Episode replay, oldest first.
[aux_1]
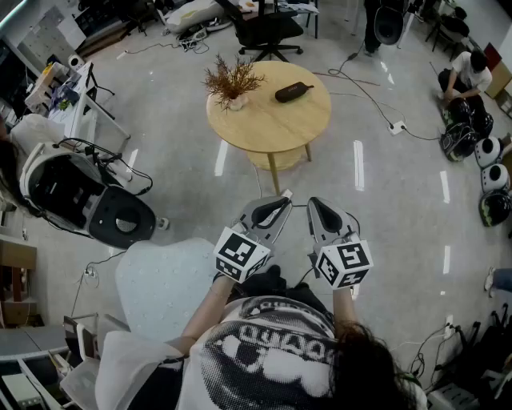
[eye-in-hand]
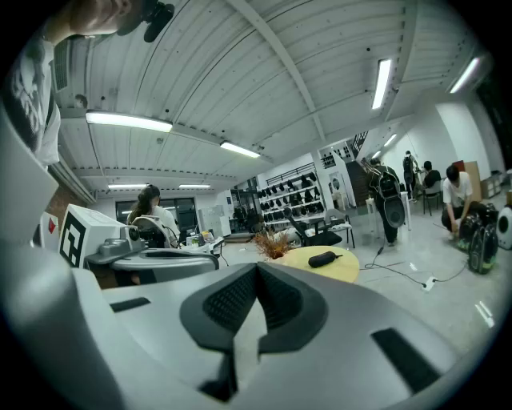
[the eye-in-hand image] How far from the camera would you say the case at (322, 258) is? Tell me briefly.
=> The distance between the lens and the case at (322, 258) is 0.56 m.
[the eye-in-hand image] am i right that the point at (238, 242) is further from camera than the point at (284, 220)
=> yes
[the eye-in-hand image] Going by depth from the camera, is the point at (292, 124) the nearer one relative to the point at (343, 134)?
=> yes
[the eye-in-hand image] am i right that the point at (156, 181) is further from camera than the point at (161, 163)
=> yes
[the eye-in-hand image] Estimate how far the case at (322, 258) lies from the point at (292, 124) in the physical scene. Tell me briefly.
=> Between the point at (292, 124) and the case at (322, 258), the distance is 2.77 m.
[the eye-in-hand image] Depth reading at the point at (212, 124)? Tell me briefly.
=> The distance between the lens and the point at (212, 124) is 1.96 m.
